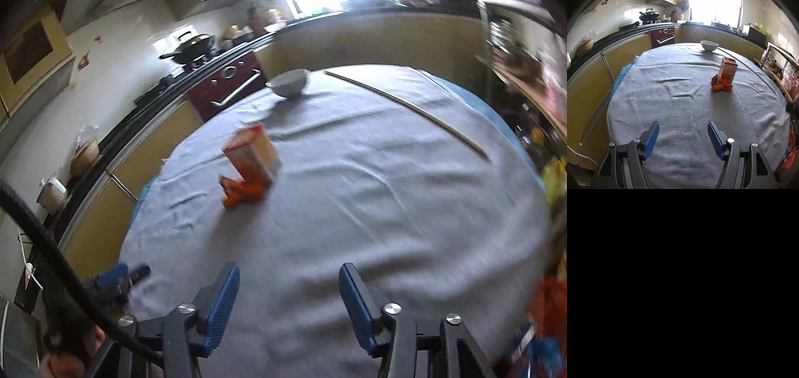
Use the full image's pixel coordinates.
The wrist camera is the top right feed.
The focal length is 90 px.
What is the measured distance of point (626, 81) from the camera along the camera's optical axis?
0.26 meters

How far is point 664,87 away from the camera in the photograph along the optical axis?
25.3 centimetres

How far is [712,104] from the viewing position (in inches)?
8.61

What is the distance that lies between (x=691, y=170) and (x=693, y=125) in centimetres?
9.3

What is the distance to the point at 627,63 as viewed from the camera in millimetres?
439

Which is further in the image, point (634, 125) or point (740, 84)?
point (740, 84)

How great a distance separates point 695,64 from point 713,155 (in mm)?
330

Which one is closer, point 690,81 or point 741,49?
point 690,81

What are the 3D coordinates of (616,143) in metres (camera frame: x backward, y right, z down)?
(-0.136, -0.143, 0.093)

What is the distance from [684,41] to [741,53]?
40.97 inches

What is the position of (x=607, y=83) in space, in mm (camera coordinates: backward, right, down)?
(-336, -390, -83)

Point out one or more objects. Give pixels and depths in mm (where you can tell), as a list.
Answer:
- thin long stick (748, 66): 407 mm
- orange basket (789, 152)
- crumpled orange wrapper (721, 84): 246 mm
- grey tablecloth (668, 104): 213 mm
- white bowl (709, 45): 436 mm

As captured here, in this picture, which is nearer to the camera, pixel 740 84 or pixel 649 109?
pixel 649 109

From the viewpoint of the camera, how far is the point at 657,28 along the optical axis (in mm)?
576

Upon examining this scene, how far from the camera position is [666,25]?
704 millimetres

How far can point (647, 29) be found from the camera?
18.80 inches

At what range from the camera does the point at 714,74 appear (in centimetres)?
31.0

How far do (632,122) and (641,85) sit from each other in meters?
0.13
